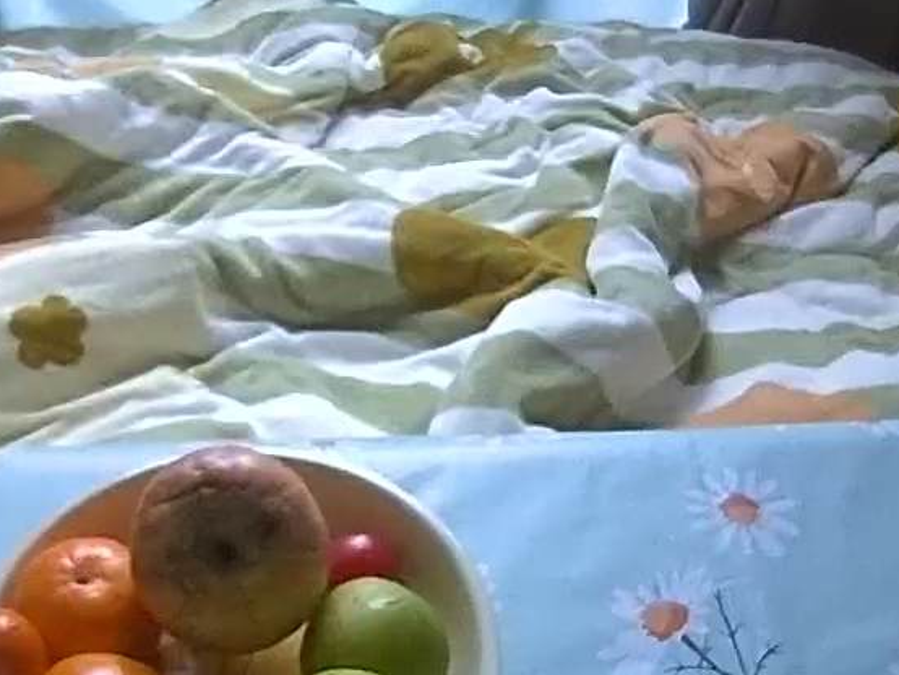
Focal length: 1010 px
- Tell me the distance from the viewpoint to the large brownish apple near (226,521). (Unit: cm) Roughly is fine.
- roughly 33 cm
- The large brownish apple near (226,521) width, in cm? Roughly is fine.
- roughly 7 cm
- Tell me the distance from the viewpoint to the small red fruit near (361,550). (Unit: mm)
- roughly 395 mm
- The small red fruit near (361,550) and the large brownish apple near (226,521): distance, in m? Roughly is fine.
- roughly 0.08 m
